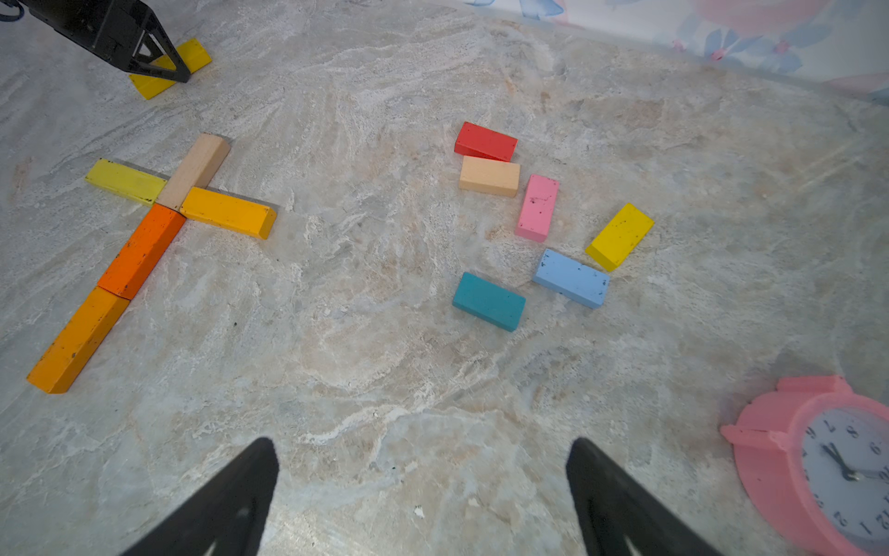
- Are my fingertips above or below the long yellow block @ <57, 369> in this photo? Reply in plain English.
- The fingertips appear below the long yellow block @ <57, 369> in the photo.
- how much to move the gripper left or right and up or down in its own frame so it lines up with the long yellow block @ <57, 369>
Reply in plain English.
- To center the long yellow block @ <57, 369> on the tool axis, the gripper moves 31.8 centimeters to the left and 9.7 centimeters down.
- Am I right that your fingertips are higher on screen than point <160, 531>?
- Yes.
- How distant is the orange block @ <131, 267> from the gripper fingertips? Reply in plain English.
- The fingertips are 34.9 centimeters from the orange block @ <131, 267>.
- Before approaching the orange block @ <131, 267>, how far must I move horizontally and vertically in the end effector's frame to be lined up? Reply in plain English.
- The sideways and vertical offset from the gripper's axis to the orange block @ <131, 267> is 28.1 centimeters to the left and 3.6 centimeters down.
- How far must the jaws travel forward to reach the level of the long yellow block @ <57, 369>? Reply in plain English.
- Approximately 14.1 centimeters.
